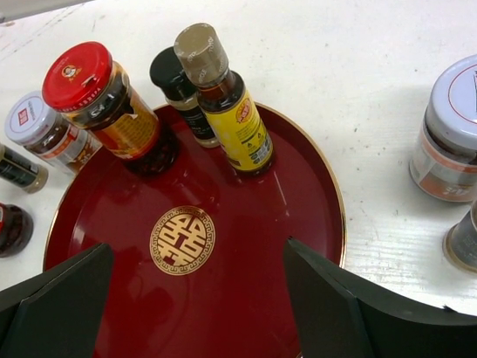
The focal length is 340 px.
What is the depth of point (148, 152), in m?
0.339
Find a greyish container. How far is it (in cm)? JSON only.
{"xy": [468, 241], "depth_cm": 20.9}
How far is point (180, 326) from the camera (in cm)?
30.5
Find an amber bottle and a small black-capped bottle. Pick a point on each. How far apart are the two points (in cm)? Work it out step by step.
Amber bottle: at (223, 96), depth ≈ 23.9 cm
Small black-capped bottle: at (176, 83), depth ≈ 27.7 cm
Gap in the image plane ≈ 4.3 cm
Depth gap = 27.7 - 23.9 = 3.8 cm
Total distance = √(gap in the image plane² + depth gap²) = √(4.3² + 3.8²) = 5.7 cm
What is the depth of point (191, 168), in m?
0.364
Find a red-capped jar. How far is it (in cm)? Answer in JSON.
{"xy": [89, 89], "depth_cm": 25.9}
